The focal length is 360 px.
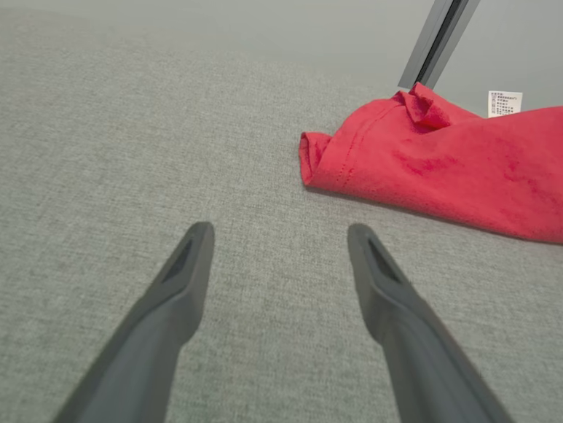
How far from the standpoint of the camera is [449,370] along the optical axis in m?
0.06

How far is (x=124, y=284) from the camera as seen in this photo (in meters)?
0.14

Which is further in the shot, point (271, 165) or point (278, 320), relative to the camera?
point (271, 165)

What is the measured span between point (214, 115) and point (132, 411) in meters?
0.20

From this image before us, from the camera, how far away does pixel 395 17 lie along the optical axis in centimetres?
59.8

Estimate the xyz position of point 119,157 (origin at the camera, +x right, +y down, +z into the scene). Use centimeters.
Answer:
(-8.5, -2.8, 18.9)

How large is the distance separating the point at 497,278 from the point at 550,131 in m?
0.12

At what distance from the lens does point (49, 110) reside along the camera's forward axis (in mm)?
210

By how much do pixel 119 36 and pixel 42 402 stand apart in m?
0.31

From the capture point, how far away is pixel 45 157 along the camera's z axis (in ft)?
0.59

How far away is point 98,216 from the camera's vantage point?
0.16 m

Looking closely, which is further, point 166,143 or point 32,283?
point 166,143

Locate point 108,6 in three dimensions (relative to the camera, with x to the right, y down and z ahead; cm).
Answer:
(-30.5, -36.0, 62.2)

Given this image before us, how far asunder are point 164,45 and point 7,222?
0.749ft

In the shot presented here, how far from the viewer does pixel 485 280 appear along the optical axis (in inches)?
6.81

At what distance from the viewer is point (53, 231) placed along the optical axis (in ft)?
0.49

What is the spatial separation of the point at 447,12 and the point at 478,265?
583 mm

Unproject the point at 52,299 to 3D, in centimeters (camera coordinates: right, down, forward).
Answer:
(-8.4, 3.2, 13.1)

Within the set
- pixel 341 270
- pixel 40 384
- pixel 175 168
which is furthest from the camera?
pixel 175 168

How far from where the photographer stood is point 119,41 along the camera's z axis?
0.31 m

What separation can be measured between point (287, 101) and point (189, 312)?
0.724ft

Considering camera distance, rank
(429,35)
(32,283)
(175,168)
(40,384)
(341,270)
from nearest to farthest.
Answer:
1. (40,384)
2. (32,283)
3. (341,270)
4. (175,168)
5. (429,35)
